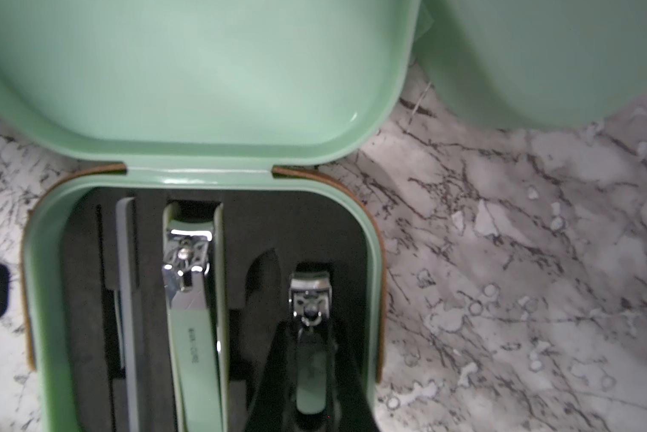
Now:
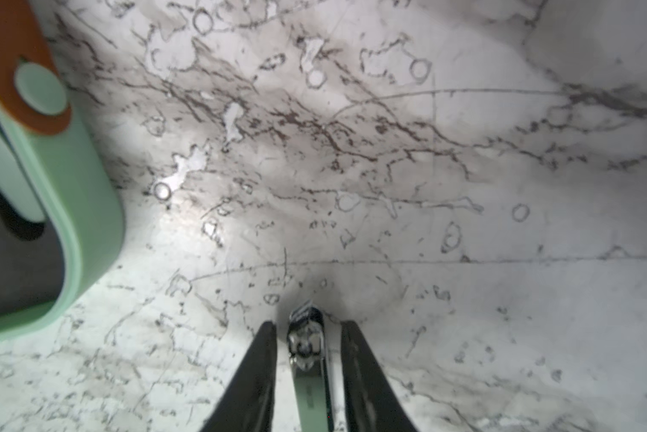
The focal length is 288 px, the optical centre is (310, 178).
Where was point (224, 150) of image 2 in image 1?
[449, 388]
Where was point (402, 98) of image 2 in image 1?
[587, 393]
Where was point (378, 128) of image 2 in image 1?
[563, 407]
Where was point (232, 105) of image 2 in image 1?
[468, 361]
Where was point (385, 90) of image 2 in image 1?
[576, 384]
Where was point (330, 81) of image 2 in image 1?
[541, 367]
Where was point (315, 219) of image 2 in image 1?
out of view
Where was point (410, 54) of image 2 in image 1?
[601, 367]
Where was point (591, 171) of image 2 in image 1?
out of view
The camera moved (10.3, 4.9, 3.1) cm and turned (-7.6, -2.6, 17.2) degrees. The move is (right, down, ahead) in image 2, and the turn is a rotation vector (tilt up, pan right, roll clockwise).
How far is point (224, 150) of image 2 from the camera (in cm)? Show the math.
Same point in image 1: (449, 388)
Lens distortion: small, but non-square pixels can throw off triangulation
Estimated depth: about 8.6 cm
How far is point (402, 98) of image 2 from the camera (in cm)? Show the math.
Same point in image 1: (587, 393)
Lens distortion: small, but non-square pixels can throw off triangulation
Estimated depth: about 8.4 cm
